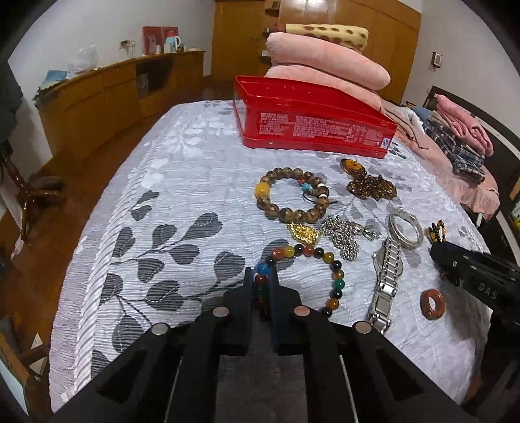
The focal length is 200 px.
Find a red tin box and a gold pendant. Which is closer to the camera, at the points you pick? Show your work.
Red tin box: at (312, 121), depth ≈ 22.4 cm
Gold pendant: at (304, 233), depth ≈ 15.1 cm
Comparison: 15.1 < 22.4
Closer: gold pendant
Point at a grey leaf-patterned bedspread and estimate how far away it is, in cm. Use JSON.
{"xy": [169, 183], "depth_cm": 18.0}
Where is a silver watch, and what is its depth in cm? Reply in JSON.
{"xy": [387, 277], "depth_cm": 12.6}
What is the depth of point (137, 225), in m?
0.141
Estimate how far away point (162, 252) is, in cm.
12.9
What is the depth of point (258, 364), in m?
0.089
